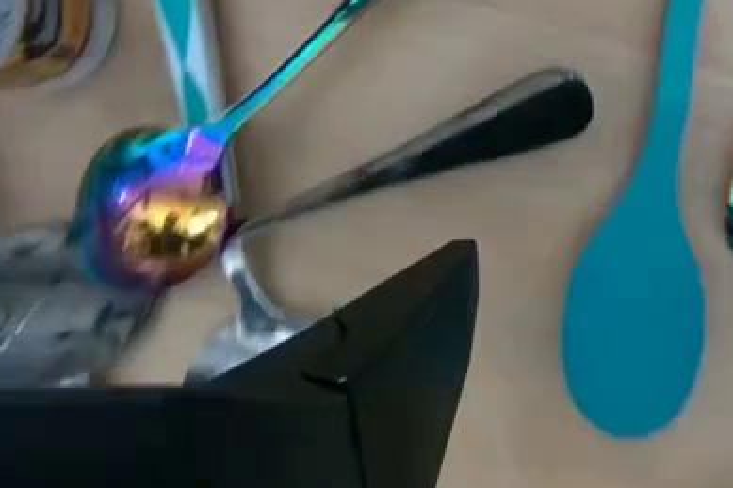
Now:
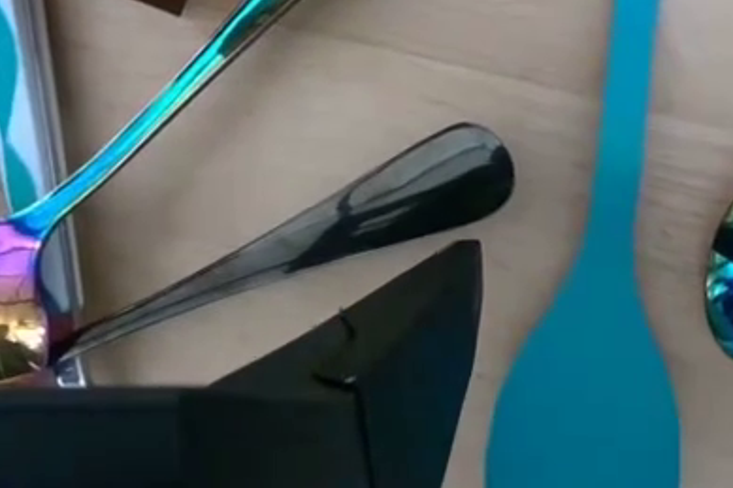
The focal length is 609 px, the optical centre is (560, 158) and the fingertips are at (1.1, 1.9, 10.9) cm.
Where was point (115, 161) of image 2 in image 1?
[276, 86]
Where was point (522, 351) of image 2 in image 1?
[583, 253]
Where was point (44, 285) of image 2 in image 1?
[217, 182]
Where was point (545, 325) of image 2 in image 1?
[604, 229]
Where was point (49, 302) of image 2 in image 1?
[221, 196]
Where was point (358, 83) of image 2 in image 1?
[461, 32]
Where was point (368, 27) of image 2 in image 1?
out of view
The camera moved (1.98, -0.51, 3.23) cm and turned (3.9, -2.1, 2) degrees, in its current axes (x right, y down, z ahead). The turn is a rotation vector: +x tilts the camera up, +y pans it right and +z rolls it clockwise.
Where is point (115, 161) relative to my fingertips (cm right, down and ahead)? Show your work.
Same point in image 1: (276, 86)
Lens distortion: small
With the camera's turn undone = (276, 86) rotated by (-3.9, 2.1, -2) degrees = (303, 138)
Parallax in x = 303 - 115 = 188 px
Pixels from centre = 303 - 560 = -257 px
Depth = (focal length · move right - pixels from centre · move ahead) / parallax = (609 · 1.98 - (-257) · 3.23) / 188 = (1205.82 - (-830.11)) / 188 = 2035.93 / 188 = 10.8 cm
Right of the camera = (x - centre x) · depth / focal length = (115 - 560) · 10.8 / 609 = -7.9 cm
Down from the camera = (y - centre y) · depth / focal length = (161 - 158) · 10.8 / 609 = 0.1 cm
From the fingertips = (right, down, depth) - fingertips = (-7.9, 0.1, 10.8) - (1.1, 1.9, 10.9) = (-9.0, -1.8, -0.1) cm
Between the fingers? no
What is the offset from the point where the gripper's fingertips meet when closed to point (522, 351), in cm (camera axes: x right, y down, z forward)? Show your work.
Same point in image 1: (583, 253)
Lens distortion: small
With the camera's turn undone = (583, 253) rotated by (-3.9, 2.1, -2) degrees = (610, 295)
Parallax in x = 610 - 522 = 88 px
Pixels from centre = 610 - 560 = 50 px
Depth = (focal length · move right - pixels from centre · move ahead) / parallax = (609 · 1.98 - 50 · 3.23) / 88 = (1205.82 - 161.5) / 88 = 1044.32 / 88 = 11.9 cm
Right of the camera = (x - centre x) · depth / focal length = (522 - 560) · 11.9 / 609 = -0.7 cm
Down from the camera = (y - centre y) · depth / focal length = (351 - 158) · 11.9 / 609 = 3.8 cm
From the fingertips = (right, down, depth) - fingertips = (-0.7, 3.8, 11.9) - (1.1, 1.9, 10.9) = (-1.8, 1.9, 1.0) cm
Between the fingers? no
